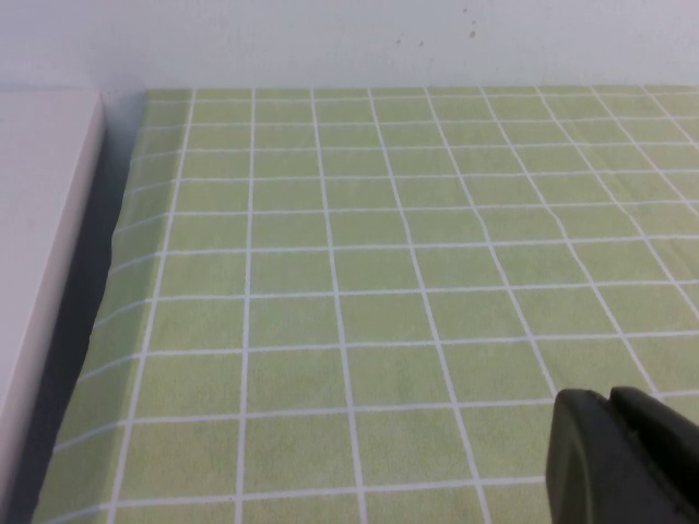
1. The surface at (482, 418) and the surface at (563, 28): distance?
~387 millimeters.
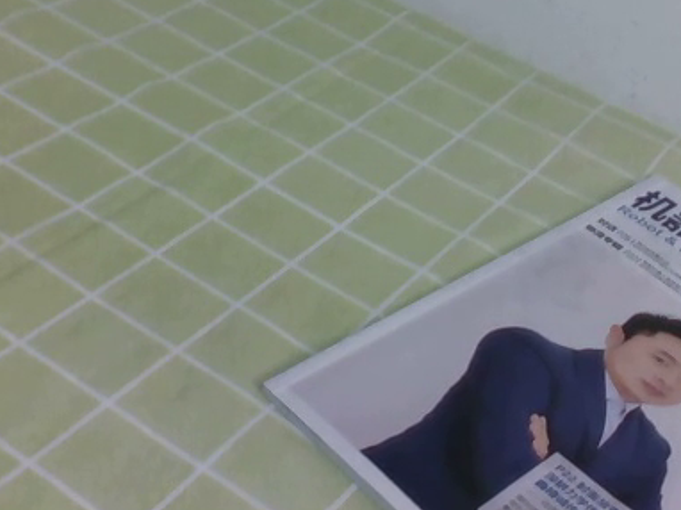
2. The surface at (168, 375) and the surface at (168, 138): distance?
~169 millimeters.
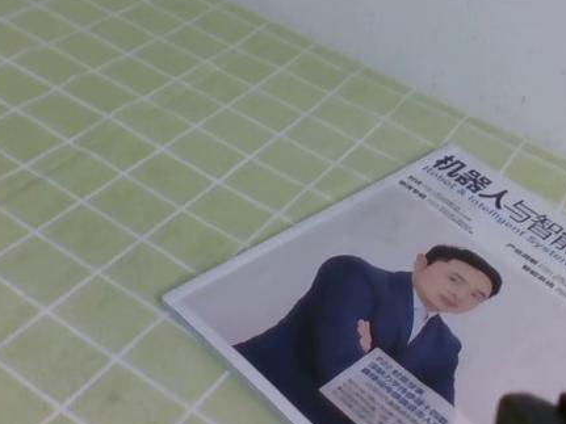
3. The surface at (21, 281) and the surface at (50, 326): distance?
~36 millimeters.
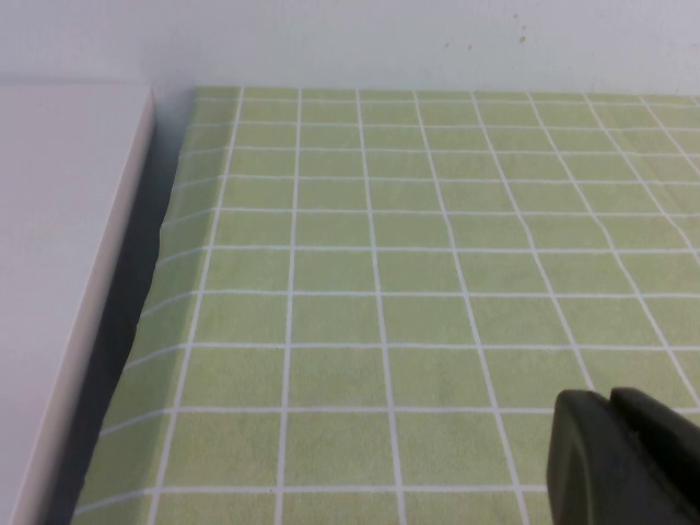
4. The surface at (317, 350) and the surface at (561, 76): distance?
~373 millimeters.
